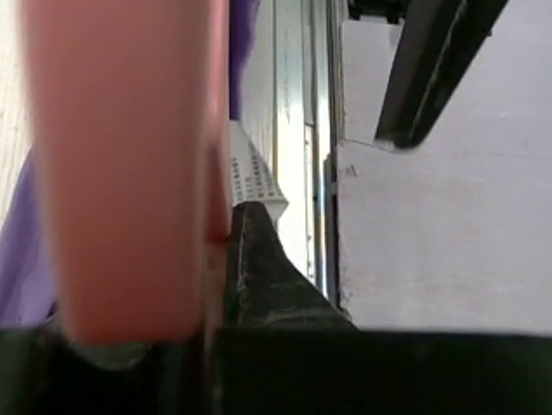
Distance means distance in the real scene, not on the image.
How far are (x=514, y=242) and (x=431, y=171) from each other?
0.076m

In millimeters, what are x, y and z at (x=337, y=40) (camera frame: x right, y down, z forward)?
(44, -119, 480)

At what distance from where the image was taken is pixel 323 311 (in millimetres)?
89

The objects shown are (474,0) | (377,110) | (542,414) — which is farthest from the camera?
(377,110)

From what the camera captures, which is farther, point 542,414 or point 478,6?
point 478,6

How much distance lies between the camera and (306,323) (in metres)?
0.082

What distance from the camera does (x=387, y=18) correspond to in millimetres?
492

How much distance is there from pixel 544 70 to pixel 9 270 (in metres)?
0.403

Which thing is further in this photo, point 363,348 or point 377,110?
point 377,110

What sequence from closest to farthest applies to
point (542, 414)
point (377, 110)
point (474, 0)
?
point (542, 414) < point (474, 0) < point (377, 110)

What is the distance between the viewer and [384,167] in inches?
18.41

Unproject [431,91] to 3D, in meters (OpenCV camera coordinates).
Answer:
(0.022, -0.016, 0.095)

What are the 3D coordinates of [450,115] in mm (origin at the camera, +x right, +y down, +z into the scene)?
(125, -66, 489)

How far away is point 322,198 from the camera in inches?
18.01

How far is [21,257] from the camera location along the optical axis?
37.7 cm

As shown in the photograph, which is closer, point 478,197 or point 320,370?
point 320,370

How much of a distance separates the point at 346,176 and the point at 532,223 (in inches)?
5.46

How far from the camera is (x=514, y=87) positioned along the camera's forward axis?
0.507 m

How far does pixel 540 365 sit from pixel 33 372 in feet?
0.094

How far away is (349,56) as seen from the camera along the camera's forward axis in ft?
1.565

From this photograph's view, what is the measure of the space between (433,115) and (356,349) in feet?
0.226

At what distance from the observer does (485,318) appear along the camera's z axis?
1.528ft

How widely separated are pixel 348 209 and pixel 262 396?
42.4 cm
